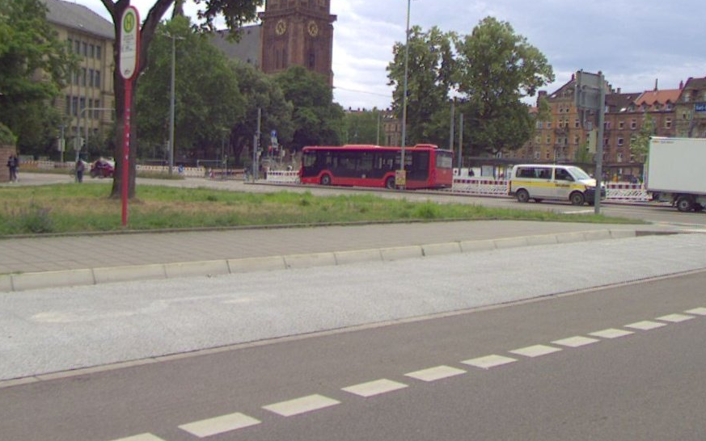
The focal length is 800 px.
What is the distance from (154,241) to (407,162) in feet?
148

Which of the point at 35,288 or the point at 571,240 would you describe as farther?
the point at 571,240

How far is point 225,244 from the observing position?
12.2m

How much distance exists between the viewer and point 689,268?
530 inches

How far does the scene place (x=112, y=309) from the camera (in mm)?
8015

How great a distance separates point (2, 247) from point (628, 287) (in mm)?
8520

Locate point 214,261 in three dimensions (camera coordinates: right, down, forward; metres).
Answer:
(-1.86, 0.52, 10.62)

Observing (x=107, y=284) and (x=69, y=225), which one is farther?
(x=69, y=225)

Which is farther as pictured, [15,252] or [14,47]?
[14,47]

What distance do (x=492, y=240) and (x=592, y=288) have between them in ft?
12.7

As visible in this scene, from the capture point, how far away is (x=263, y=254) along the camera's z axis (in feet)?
37.2

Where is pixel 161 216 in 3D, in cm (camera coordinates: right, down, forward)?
(-359, -8, 1471)

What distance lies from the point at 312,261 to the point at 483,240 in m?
4.15

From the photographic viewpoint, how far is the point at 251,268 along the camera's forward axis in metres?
11.0

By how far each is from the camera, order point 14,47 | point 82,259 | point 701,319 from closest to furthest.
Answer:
point 701,319, point 82,259, point 14,47

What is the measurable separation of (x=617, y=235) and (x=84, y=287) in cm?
1234

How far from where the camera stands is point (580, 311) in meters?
9.52

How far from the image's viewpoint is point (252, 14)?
1916 centimetres

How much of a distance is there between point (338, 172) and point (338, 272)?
4652cm

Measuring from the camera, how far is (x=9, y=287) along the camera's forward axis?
8577mm

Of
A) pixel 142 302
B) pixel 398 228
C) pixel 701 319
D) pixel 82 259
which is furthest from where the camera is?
pixel 398 228

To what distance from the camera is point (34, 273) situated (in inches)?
347

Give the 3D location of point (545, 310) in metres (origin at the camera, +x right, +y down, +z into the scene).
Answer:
(2.15, 0.97, 9.42)
